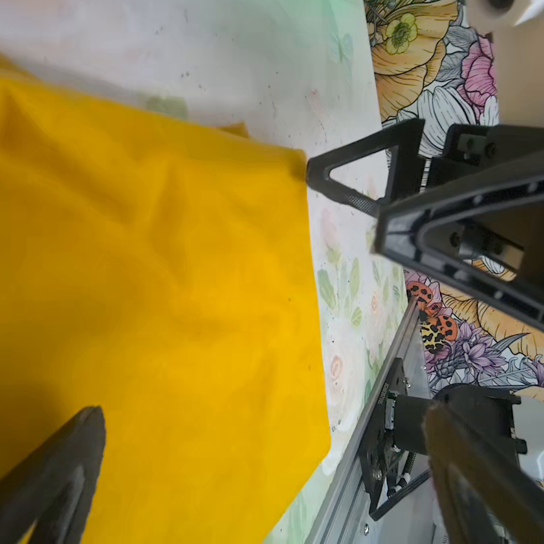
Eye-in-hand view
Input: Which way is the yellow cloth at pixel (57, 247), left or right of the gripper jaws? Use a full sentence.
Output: For alignment with the yellow cloth, the direction of travel is left.
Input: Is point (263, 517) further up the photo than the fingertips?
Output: No.
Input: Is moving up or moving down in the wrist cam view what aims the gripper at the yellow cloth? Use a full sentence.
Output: Per the wrist feed, pointing the jaws at the yellow cloth needs a move up.
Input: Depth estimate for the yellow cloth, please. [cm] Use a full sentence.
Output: The yellow cloth lies at roughly 11.2 centimetres from the camera.
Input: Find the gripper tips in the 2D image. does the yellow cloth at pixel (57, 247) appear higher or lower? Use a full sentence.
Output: The yellow cloth at pixel (57, 247) is higher in the 2D image.
